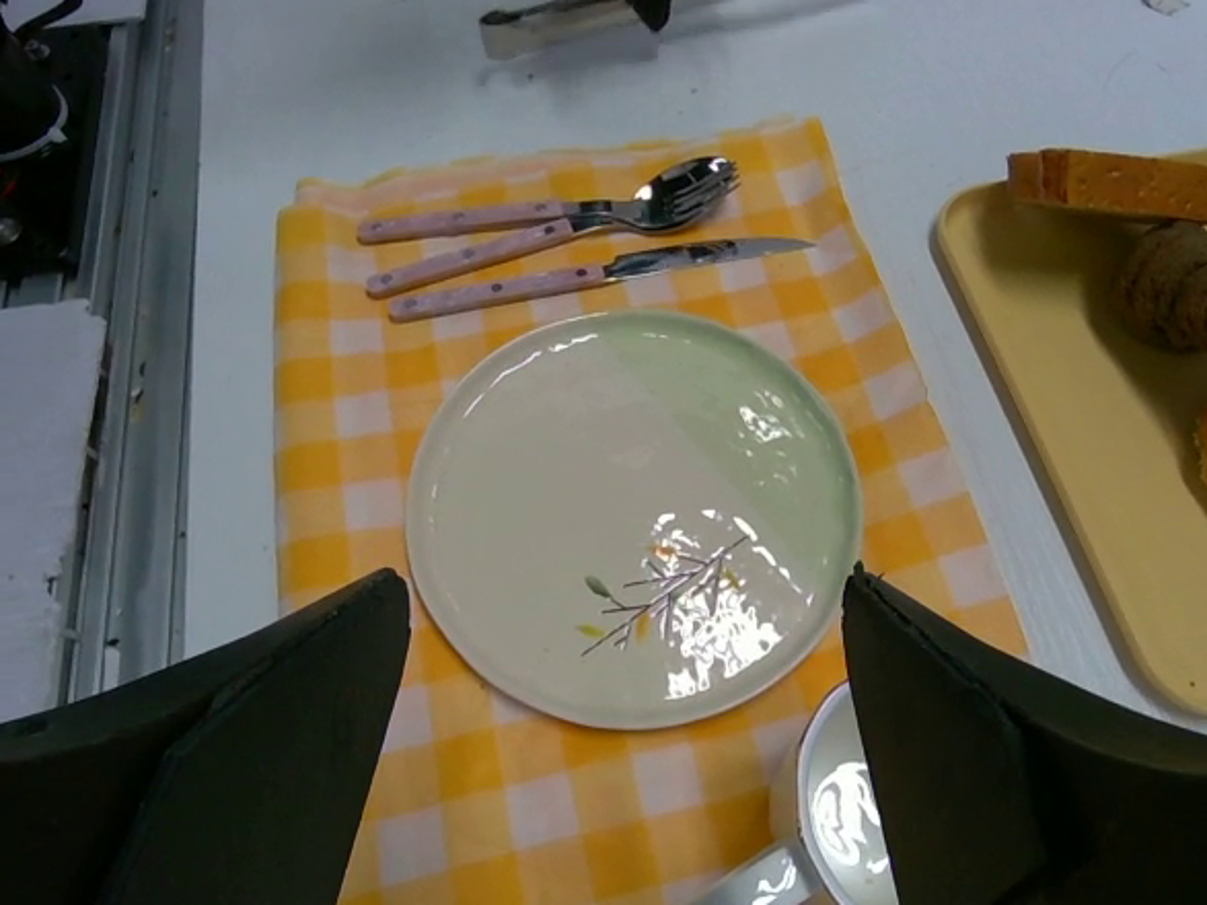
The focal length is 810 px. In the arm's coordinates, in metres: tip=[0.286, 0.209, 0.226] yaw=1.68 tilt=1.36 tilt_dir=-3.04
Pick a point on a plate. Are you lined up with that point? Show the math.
Plate: pixel (632, 498)
Spot straight below the gripper: (626, 766)
Error right in the image: about 0.000 m
Error up in the image: about 0.121 m
Image right, in the arm's axes = (cos(yaw), sin(yaw)) = (cos(1.68), sin(1.68)) = (-0.109, 0.994)
Image up, in the arm's axes = (-sin(yaw), cos(yaw)) = (-0.994, -0.109)
Move = error right * image right + error up * image up = 0.000 * (-0.109, 0.994) + 0.121 * (-0.994, -0.109) = (-0.120, -0.013) m
Goal = tip + move = (0.286, 0.209) + (-0.120, -0.013) = (0.166, 0.196) m
Length of the move = sqrt((-0.120)^2 + (-0.013)^2) = 0.121 m
Lined up (within 0.02 m)? 0.121 >= 0.02, so no
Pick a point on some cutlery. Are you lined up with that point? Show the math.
Cutlery: pixel (720, 251)
Spot straight below the gripper: (626, 766)
Error right in the image: about 0.046 m
Error up in the image: about 0.277 m
Image right, in the arm's axes = (cos(yaw), sin(yaw)) = (cos(1.68), sin(1.68)) = (-0.109, 0.994)
Image up, in the arm's axes = (-sin(yaw), cos(yaw)) = (-0.994, -0.109)
Move = error right * image right + error up * image up = 0.046 * (-0.109, 0.994) + 0.277 * (-0.994, -0.109) = (-0.280, 0.016) m
Goal = tip + move = (0.286, 0.209) + (-0.280, 0.016) = (0.006, 0.225) m
Length of the move = sqrt((-0.280)^2 + 0.016^2) = 0.280 m
Lined up (within 0.02 m)? 0.280 >= 0.02, so no
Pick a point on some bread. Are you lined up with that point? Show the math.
Bread: pixel (1125, 186)
Spot straight below the gripper: (626, 766)
Error right in the image: about 0.235 m
Error up in the image: about 0.258 m
Image right, in the arm's axes = (cos(yaw), sin(yaw)) = (cos(1.68), sin(1.68)) = (-0.109, 0.994)
Image up, in the arm's axes = (-sin(yaw), cos(yaw)) = (-0.994, -0.109)
Move = error right * image right + error up * image up = 0.235 * (-0.109, 0.994) + 0.258 * (-0.994, -0.109) = (-0.282, 0.205) m
Goal = tip + move = (0.286, 0.209) + (-0.282, 0.205) = (0.004, 0.414) m
Length of the move = sqrt((-0.282)^2 + 0.205^2) = 0.349 m
Lined up (within 0.02 m)? 0.349 >= 0.02, so no
